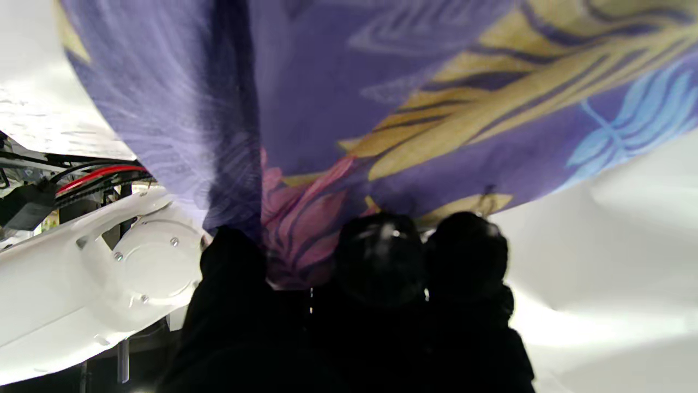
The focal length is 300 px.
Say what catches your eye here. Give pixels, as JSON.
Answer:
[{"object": "purple-blue fabric", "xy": [381, 98]}]

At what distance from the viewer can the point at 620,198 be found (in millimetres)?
528

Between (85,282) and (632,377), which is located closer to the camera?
(85,282)

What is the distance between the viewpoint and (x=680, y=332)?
0.459m

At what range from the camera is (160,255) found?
0.819ft

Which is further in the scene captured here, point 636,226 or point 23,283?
point 636,226

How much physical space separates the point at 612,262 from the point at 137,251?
706 millimetres

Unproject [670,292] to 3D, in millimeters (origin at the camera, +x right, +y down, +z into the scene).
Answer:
(530, 136, 470)

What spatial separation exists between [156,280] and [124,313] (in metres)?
0.039

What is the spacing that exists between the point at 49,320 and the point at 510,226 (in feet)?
2.254

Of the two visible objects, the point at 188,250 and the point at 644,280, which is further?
the point at 644,280

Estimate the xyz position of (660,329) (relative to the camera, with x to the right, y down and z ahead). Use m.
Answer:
(0.519, 0.198, 0.475)

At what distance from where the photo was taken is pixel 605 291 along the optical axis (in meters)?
0.520

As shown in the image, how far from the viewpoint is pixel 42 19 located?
0.780ft

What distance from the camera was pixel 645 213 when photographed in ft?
1.651

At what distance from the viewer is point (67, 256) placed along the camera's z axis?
0.231 metres

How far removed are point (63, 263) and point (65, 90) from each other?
277 mm

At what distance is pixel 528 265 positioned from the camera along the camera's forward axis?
1.931 ft
